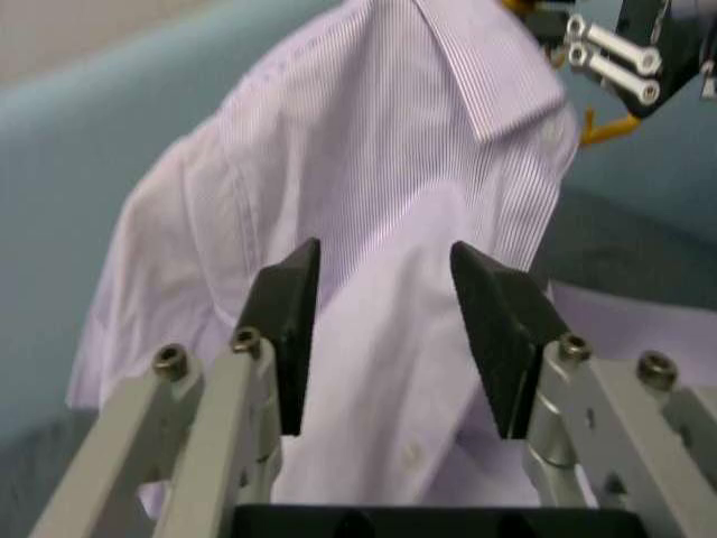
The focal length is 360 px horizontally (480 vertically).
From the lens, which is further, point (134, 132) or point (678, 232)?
point (678, 232)

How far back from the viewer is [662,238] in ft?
1.36

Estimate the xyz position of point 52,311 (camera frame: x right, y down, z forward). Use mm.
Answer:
(-215, 21, 258)

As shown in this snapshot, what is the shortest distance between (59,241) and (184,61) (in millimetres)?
125

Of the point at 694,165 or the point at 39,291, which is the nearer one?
the point at 39,291

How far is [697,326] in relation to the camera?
347mm

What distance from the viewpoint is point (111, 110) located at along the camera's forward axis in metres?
0.23

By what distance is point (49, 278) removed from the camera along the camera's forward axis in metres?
0.25

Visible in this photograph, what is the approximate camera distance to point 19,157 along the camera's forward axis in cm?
22.6

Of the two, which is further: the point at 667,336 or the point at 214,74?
the point at 667,336

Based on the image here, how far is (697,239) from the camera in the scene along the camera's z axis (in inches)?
15.92

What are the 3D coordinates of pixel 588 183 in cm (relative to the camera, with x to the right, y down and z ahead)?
(26.2, -7.4, 40.3)

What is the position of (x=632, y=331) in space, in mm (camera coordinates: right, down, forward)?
(274, 43, 356)

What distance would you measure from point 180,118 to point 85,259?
100 millimetres

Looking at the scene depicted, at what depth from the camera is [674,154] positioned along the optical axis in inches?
15.53

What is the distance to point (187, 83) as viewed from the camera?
0.24 metres

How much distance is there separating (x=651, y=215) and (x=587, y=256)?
0.09 metres

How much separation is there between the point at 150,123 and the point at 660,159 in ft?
1.66

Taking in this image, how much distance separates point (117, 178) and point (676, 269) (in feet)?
1.79

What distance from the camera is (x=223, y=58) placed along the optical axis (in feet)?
0.81
